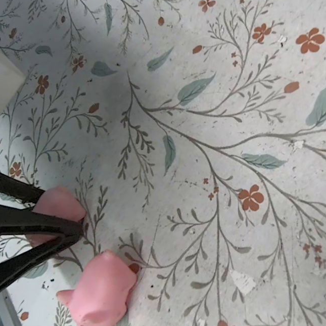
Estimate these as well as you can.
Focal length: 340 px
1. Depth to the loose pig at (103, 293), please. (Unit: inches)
8.3 inches
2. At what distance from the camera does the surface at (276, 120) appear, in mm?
193 millimeters
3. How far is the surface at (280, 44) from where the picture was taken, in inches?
8.1 inches
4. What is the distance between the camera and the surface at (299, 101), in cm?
18.7 centimeters
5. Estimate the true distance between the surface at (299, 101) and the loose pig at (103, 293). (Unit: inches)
6.1 inches
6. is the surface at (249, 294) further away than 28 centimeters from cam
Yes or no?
no
